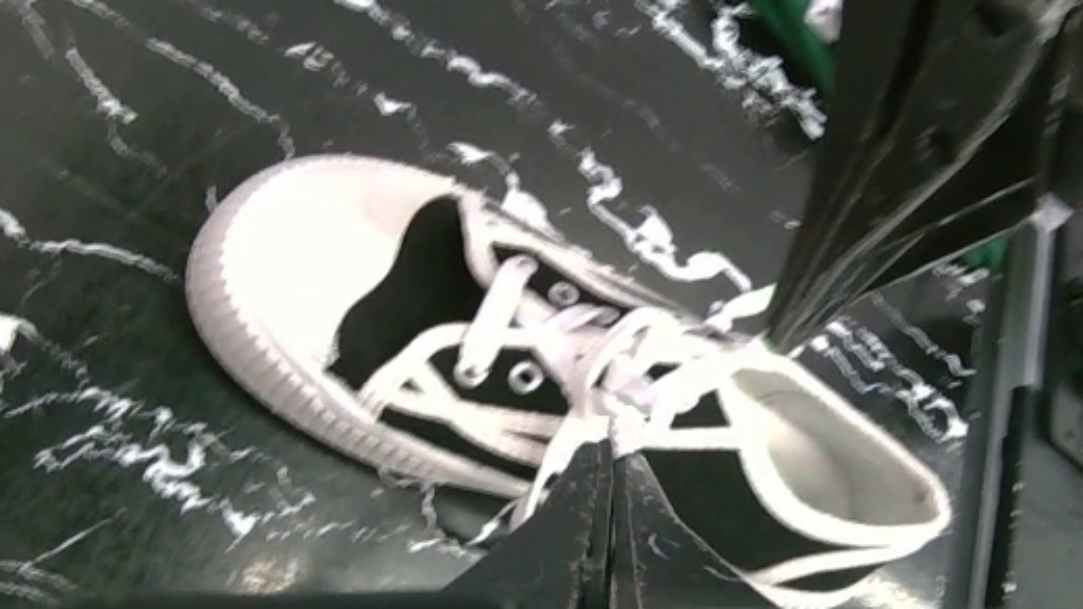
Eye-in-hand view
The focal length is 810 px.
Width-wise, the shoe at pixel (414, 327) comes in at 115mm.
